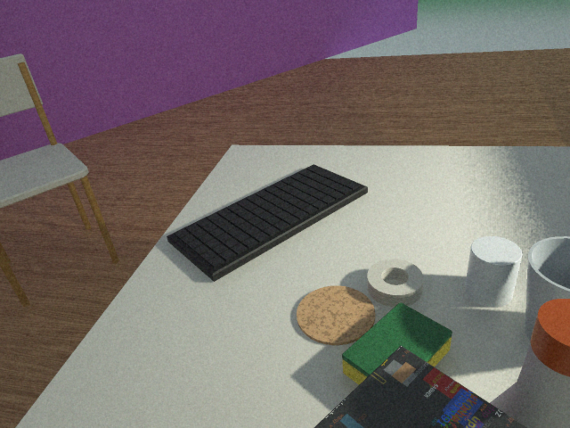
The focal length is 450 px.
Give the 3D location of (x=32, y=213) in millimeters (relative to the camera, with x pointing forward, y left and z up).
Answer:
(2462, 1378, 2)

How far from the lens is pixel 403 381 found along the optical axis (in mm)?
205

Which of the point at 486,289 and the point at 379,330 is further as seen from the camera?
the point at 486,289

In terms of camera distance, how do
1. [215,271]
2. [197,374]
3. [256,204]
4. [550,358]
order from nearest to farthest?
[550,358], [197,374], [215,271], [256,204]

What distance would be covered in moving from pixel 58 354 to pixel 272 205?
1274 millimetres

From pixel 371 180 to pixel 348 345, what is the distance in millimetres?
363

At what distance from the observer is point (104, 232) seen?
6.269ft

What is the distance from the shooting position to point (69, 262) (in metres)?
2.041

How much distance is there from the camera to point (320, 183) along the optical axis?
75.8 centimetres

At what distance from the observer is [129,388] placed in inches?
18.38

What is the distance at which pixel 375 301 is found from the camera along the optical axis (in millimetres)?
535

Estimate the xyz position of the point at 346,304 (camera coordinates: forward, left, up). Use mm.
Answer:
(530, -73, -106)

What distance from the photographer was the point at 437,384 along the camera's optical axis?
0.201 metres

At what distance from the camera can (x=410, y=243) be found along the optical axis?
2.035 feet

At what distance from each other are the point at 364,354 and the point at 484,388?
0.115 meters

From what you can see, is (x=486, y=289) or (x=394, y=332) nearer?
(x=394, y=332)

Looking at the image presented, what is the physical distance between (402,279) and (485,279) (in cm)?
10.0
